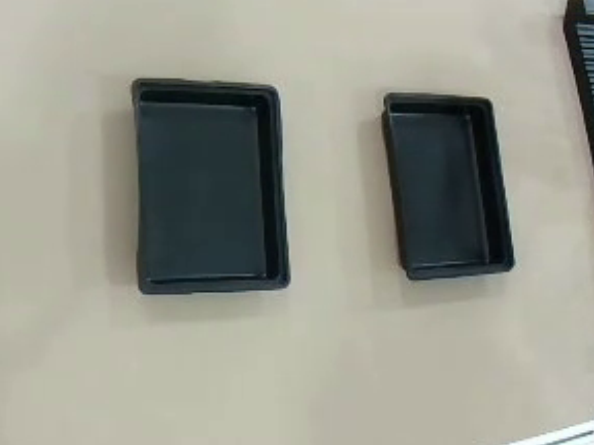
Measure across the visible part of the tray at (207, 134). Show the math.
Physical span: about 12.7 cm
Edges: (141, 187), (281, 184)
Apparent span = sqrt((281 - 141)^2 + (187 - 184)^2) = 140 px
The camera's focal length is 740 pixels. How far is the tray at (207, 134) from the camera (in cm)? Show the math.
Distance from the camera = focal length * physical span / apparent span = 740 * 12.7 / 140 = 67.1 cm
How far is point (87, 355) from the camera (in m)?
0.634
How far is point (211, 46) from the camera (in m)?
0.677
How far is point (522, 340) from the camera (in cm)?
79.1
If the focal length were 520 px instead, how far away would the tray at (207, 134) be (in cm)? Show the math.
Distance from the camera = focal length * physical span / apparent span = 520 * 12.7 / 140 = 47.2 cm
